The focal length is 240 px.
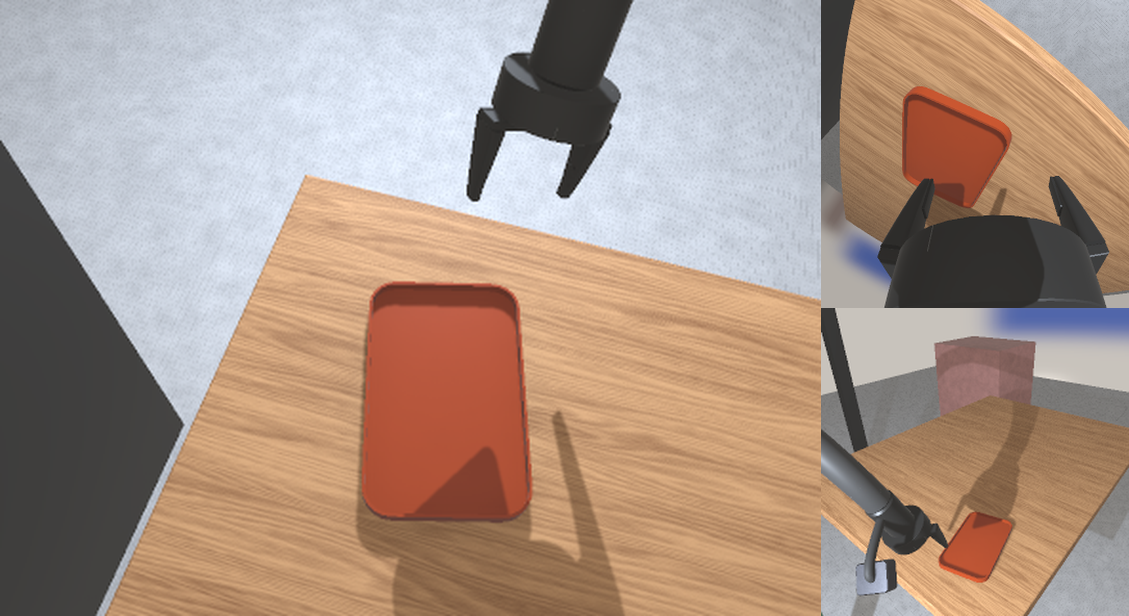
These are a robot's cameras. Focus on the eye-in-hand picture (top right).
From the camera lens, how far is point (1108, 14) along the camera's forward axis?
2.459ft

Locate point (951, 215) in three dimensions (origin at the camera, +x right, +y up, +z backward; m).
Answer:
(-0.044, -0.111, -0.422)

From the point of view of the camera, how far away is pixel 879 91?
0.810 ft

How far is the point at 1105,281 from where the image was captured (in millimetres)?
476

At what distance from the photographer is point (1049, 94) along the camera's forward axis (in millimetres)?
179

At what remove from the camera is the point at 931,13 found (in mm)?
161

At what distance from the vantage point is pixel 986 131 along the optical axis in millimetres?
231

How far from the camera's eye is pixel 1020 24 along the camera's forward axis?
0.938 m

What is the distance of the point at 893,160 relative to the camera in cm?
35.1

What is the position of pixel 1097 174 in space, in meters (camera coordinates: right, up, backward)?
(0.127, -0.022, -0.224)

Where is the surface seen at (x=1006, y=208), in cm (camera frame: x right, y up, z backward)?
(4.5, -8.0, -33.6)

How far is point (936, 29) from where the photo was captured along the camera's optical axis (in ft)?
0.558
